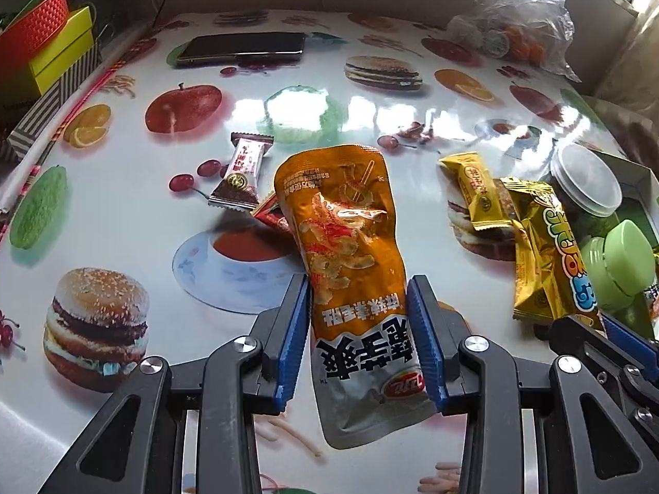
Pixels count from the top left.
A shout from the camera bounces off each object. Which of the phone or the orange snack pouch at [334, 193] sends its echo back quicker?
the orange snack pouch
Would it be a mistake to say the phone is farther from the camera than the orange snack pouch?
no
